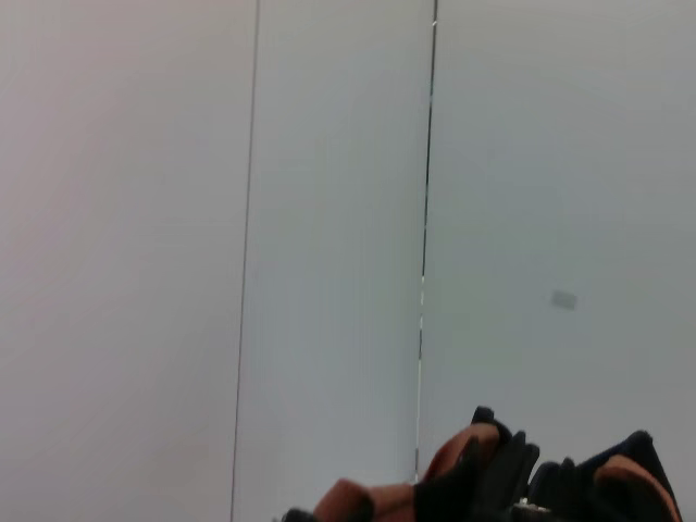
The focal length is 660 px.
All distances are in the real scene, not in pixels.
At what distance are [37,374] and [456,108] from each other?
0.696 metres

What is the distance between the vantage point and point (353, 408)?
0.795m

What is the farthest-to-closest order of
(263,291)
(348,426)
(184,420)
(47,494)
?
(348,426) → (263,291) → (184,420) → (47,494)

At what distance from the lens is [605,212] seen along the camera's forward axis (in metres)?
0.843

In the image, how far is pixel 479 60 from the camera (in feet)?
3.063

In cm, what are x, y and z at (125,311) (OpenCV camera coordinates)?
(-15.9, 3.5, 49.2)

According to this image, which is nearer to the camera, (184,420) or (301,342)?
(184,420)

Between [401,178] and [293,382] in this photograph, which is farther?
[401,178]

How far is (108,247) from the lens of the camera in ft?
1.566

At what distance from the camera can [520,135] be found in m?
0.901

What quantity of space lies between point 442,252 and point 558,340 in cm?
19.9

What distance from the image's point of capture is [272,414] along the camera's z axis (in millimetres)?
653

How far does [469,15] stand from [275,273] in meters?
0.523

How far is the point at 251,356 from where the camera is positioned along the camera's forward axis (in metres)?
0.623

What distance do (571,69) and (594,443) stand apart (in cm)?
48.0

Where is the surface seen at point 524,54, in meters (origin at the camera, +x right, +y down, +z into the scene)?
(0.248, -0.283, 0.901)

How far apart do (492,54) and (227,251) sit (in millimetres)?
535

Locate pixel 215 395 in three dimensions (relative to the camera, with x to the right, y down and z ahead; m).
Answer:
(-0.109, 0.115, 0.580)

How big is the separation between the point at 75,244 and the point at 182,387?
0.154 metres

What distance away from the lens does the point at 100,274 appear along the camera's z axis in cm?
47.2

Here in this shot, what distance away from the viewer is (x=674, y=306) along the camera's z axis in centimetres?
80.1

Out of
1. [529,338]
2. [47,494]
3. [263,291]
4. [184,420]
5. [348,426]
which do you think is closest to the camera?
[47,494]

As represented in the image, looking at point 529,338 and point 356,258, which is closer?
point 356,258
